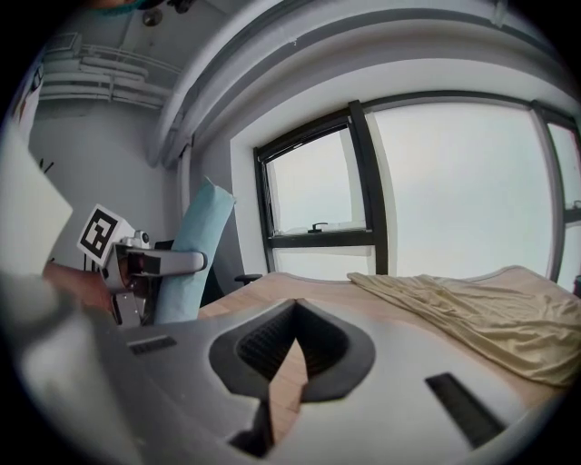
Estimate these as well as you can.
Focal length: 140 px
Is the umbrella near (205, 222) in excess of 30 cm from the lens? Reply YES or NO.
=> NO.
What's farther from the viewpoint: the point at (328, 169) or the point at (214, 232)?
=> The point at (328, 169).
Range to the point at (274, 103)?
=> 70.9 cm.
